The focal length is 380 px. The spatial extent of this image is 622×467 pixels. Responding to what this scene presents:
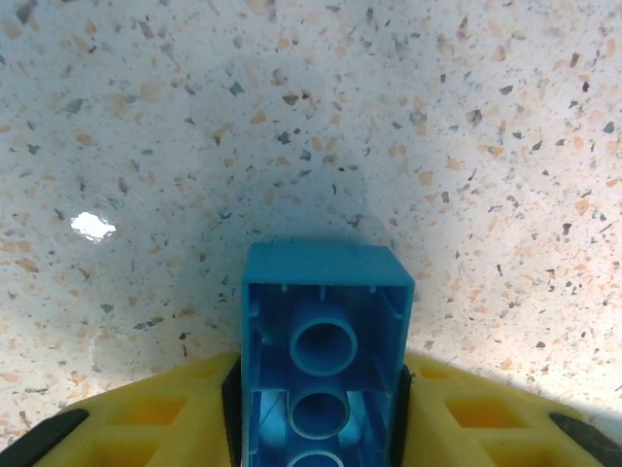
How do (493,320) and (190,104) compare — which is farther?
(493,320)

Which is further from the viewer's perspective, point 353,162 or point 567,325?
point 567,325

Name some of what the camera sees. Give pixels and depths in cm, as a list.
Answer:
- gripped blue lego [326, 332]: 8.5 cm

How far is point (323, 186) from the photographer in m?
0.09

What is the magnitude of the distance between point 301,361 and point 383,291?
0.02 meters

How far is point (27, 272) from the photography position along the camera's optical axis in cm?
8.3

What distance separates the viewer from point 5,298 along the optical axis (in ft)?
0.28

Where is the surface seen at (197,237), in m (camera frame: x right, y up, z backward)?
(-0.026, -0.001, -0.087)

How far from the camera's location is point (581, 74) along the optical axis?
0.09 m

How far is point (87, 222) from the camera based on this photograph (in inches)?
3.23

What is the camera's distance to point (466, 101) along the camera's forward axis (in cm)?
8.6

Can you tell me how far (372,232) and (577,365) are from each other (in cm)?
8.1

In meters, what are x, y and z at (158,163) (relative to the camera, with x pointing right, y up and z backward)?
(-0.033, 0.015, -0.081)

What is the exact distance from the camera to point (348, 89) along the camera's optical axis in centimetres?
8.2

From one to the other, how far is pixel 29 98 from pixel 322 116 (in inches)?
2.30

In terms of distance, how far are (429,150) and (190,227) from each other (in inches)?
2.27

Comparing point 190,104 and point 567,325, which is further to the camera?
point 567,325

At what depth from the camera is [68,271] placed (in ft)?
0.28
